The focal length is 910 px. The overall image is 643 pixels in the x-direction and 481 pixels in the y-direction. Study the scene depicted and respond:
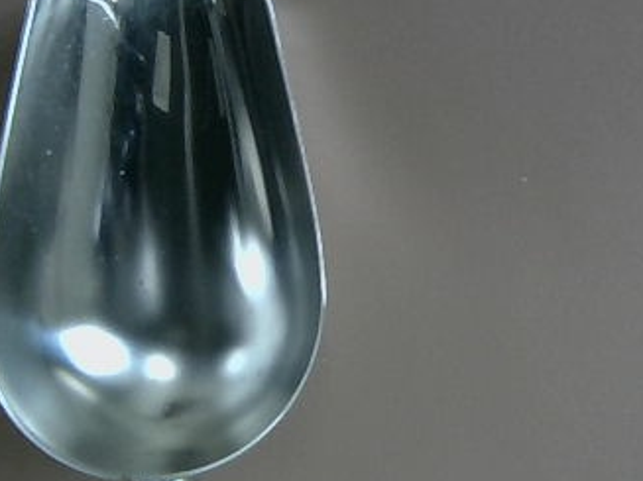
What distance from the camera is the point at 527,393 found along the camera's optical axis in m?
0.296

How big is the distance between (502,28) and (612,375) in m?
0.119

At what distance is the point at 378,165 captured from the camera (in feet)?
0.962

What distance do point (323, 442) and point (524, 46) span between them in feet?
0.483

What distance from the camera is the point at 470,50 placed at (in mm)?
283

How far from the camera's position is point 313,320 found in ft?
0.978

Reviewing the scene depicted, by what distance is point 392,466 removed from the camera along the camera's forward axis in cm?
30.8

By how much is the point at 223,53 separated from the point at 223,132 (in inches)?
0.96

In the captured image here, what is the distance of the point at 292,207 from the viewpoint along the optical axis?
29.1 cm

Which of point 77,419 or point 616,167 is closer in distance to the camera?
point 616,167

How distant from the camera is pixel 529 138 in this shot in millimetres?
284

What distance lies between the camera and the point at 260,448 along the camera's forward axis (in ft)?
1.033

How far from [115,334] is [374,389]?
0.278 ft

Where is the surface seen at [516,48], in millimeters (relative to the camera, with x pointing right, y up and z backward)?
(61, 61, -280)

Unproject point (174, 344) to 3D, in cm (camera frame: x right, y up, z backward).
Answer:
(-4.6, -3.3, -29.4)

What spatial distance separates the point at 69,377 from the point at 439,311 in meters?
0.119

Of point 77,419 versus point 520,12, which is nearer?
point 520,12

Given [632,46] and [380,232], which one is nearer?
[632,46]

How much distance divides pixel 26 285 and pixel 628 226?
19.1 centimetres

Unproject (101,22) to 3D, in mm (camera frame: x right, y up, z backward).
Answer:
(-67, 67, -288)

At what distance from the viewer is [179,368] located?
295 millimetres
